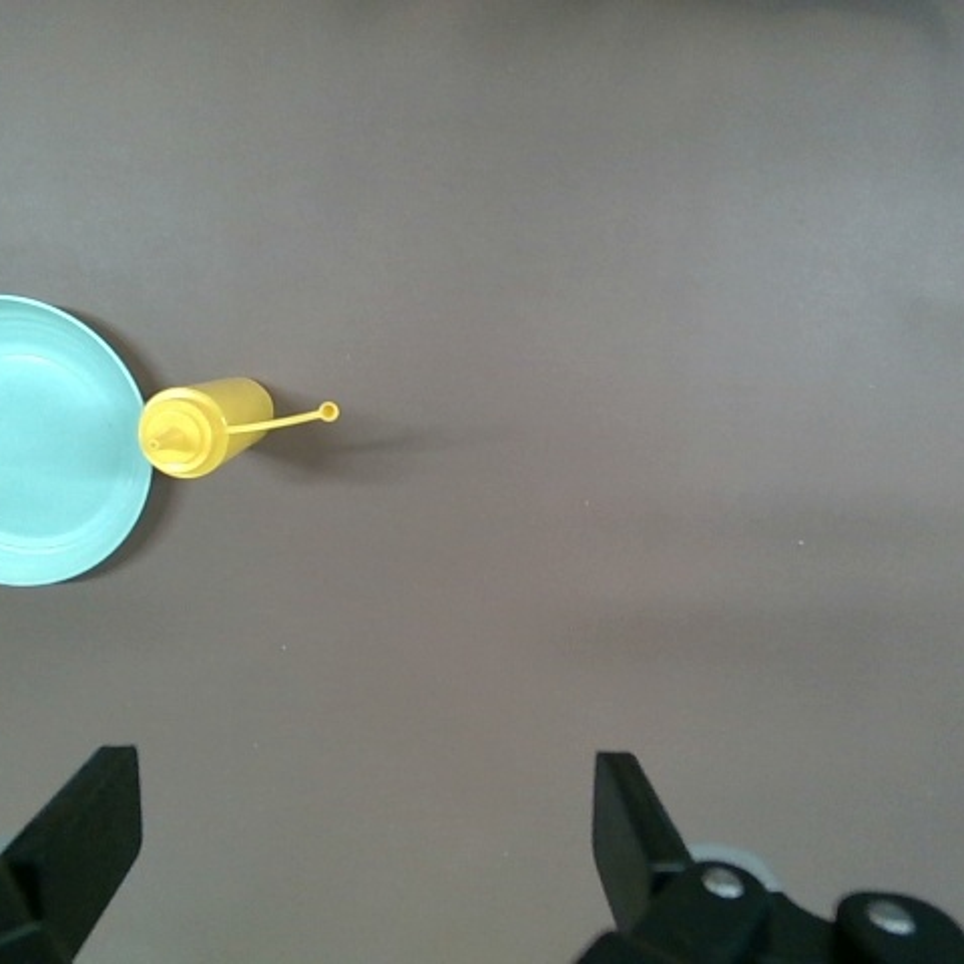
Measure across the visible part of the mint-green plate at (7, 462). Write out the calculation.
Real size ≈ 19.8 cm
Edge pixels: (7, 296), (7, 583)
Size in pixels = 583 − 296 = 287 px
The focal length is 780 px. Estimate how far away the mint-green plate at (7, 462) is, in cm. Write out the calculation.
Depth = focal length × real size / size in pixels = 780 × 19.8 / 287 = 53.8 cm
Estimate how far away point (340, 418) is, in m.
0.541
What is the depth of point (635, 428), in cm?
53.9
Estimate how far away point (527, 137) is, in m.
0.506
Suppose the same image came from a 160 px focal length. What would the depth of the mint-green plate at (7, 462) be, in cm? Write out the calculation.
Depth = focal length × real size / size in pixels = 160 × 19.8 / 287 = 11.0 cm
